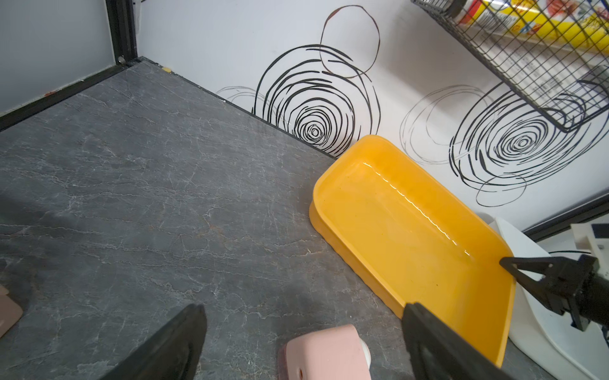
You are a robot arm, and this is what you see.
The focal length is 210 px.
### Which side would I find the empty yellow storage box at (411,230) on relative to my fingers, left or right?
Right

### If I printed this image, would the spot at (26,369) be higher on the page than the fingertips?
No

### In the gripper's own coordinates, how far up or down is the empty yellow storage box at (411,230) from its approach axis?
17.8 centimetres down

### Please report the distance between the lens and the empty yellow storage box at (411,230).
About 44.2 centimetres

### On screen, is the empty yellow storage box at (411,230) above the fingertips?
Yes

